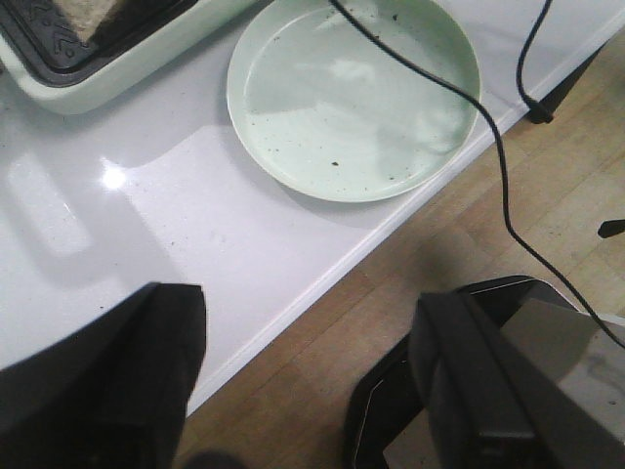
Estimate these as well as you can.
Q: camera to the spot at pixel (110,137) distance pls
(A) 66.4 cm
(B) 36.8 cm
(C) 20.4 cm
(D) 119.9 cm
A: B
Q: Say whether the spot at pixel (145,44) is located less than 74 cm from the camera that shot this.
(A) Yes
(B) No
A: A
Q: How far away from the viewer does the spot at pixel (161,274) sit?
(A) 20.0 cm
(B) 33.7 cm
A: B
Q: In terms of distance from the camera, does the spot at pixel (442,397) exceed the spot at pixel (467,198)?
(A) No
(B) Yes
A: A
